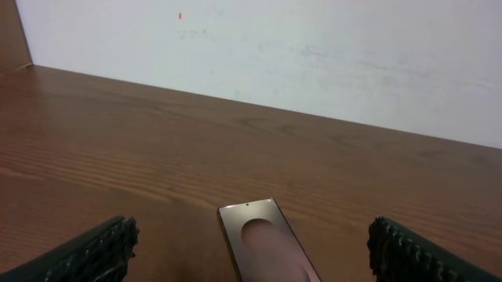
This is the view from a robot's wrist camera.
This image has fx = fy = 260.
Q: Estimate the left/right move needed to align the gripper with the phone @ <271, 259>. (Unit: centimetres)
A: right by 1.9
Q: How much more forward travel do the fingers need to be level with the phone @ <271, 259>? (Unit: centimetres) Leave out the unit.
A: 11.6
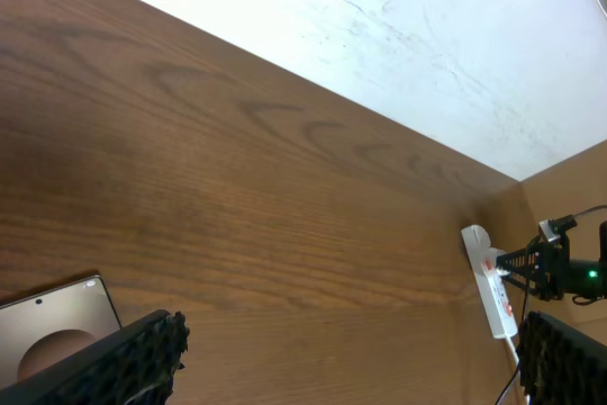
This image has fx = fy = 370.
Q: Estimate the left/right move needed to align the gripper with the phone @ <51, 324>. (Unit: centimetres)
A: left by 20.2
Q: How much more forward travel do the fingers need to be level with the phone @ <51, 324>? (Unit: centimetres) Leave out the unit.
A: 11.1
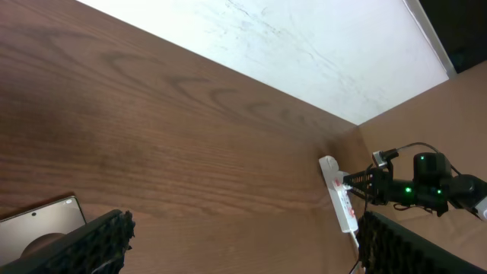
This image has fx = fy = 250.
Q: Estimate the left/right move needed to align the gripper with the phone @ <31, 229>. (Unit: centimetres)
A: left by 20.9
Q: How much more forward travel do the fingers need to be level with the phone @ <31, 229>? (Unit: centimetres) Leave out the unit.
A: 10.4
